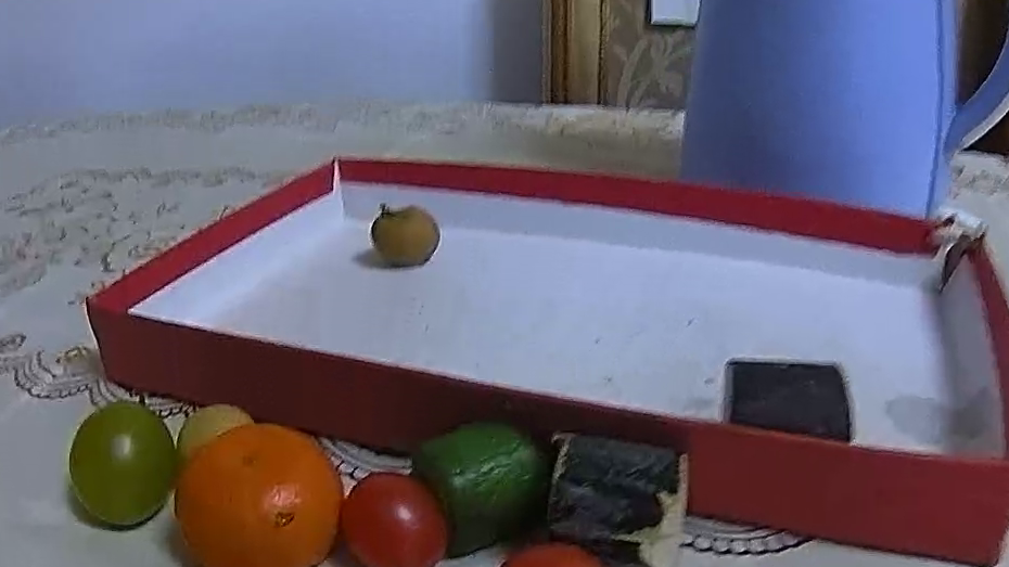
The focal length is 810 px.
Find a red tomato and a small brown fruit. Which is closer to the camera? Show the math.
Red tomato: pixel (391, 517), depth ≈ 19.3 cm
Small brown fruit: pixel (403, 233), depth ≈ 34.8 cm
Comparison: 19.3 < 34.8
Closer: red tomato
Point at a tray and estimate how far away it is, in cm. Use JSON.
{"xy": [572, 303], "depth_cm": 33.0}
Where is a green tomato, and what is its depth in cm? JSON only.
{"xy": [119, 453], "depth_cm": 20.2}
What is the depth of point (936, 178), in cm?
39.9
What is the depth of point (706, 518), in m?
0.218
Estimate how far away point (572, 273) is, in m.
0.352
